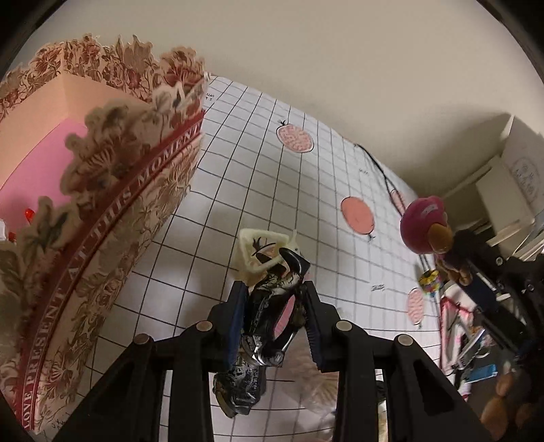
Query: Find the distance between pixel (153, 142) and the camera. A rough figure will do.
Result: 3 inches
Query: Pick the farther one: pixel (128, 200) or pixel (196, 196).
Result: Pixel (196, 196)
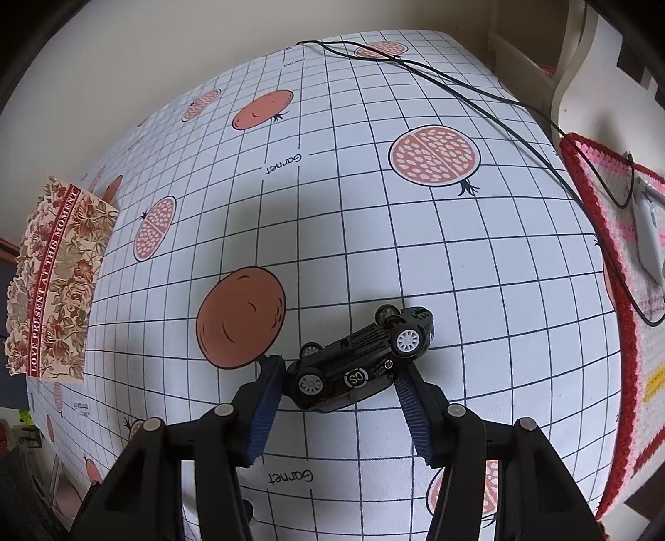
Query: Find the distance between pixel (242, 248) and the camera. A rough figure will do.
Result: 7 inches
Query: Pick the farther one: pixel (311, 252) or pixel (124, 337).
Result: Pixel (124, 337)
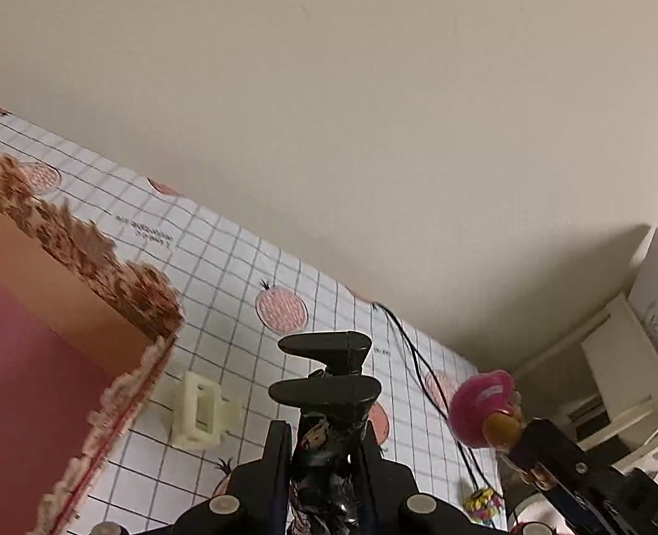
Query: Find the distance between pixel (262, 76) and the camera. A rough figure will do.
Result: 15 inches
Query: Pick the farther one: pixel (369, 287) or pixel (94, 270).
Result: Pixel (369, 287)
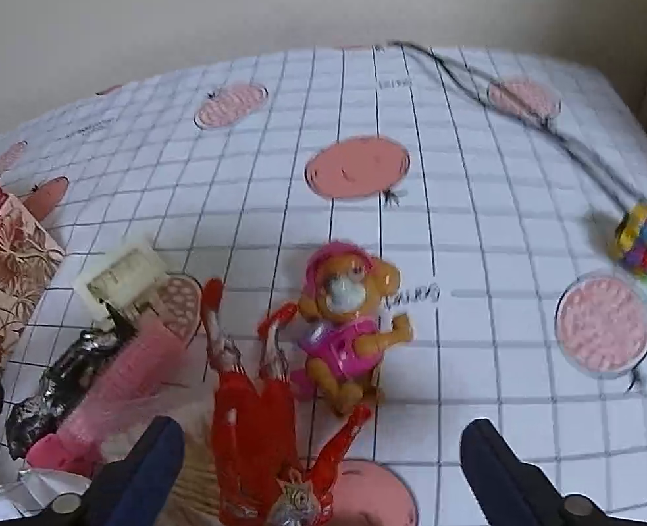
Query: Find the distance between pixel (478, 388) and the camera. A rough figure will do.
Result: 7 inches
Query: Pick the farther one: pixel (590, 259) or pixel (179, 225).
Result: Pixel (179, 225)
